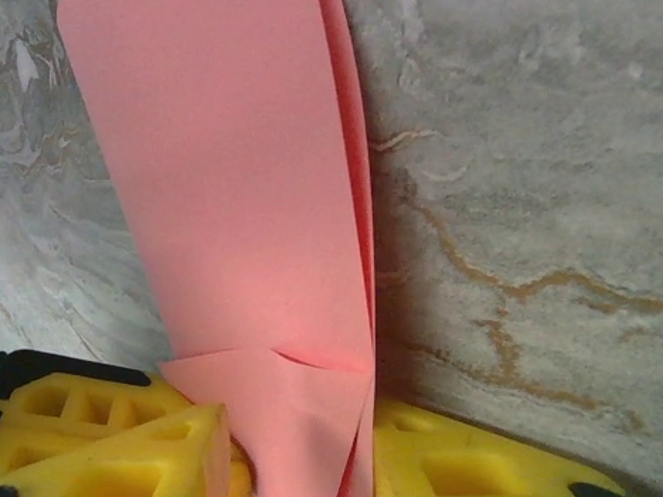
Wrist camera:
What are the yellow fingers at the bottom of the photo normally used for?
They are used for gripping and holding objects.
depth from camera for the surface at [6, 327]
Roughly is fine. Don't use digits.
Thirty-three centimetres.
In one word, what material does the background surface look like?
Marble
distance camera the counter seen at [540, 89]
Roughly is fine. Don't use digits.
Seven centimetres.
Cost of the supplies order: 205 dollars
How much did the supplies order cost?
205 dollars
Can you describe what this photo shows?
A folded piece of pink paper or thin card runs down the middle of the view, with its lower end between two yellow gripper fingers. Behind it is a grey surface with a marble-like pattern and brown veins.
